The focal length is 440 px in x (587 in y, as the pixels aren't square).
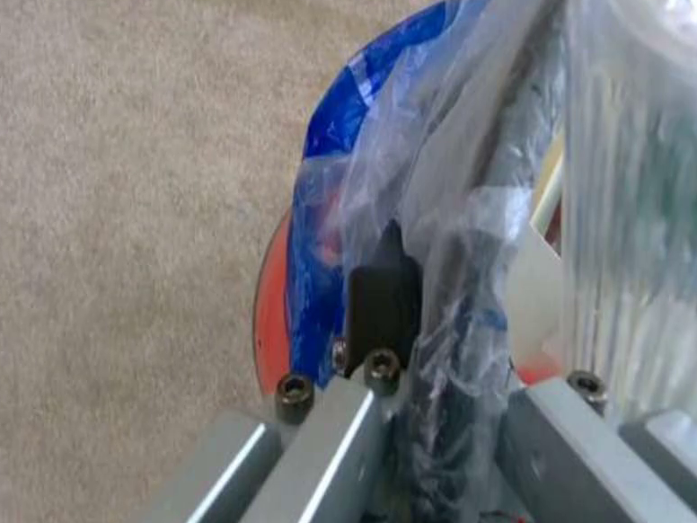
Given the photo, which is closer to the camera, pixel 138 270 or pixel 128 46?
pixel 138 270

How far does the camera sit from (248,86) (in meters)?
0.562

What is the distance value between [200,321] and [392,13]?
51.5cm

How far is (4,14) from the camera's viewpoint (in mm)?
470

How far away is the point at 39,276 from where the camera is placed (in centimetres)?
40.5

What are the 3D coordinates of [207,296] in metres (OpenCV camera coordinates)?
(-0.145, 0.027, 0.462)

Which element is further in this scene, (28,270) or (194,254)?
(194,254)

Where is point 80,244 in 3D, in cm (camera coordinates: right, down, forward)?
(-25.5, -1.2, 42.7)

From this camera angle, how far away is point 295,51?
0.613 meters

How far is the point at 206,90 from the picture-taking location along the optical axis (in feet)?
1.756

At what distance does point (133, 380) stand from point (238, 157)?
21.9 centimetres

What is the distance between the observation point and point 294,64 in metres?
0.605

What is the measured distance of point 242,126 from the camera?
54.0 cm

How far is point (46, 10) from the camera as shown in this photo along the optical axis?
0.489 m

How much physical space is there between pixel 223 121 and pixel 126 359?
0.765ft

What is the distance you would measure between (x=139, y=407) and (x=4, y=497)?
103mm

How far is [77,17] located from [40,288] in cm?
24.5

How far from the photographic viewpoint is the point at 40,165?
1.424 ft

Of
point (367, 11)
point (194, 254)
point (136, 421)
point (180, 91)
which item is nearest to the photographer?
point (136, 421)

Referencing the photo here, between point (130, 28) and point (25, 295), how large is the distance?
261mm

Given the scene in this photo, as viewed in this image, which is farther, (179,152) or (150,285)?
(179,152)

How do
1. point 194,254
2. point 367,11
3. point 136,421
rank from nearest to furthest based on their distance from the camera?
point 136,421 → point 194,254 → point 367,11

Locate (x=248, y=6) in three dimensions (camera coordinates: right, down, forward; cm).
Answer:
(-13.7, -26.2, 60.4)
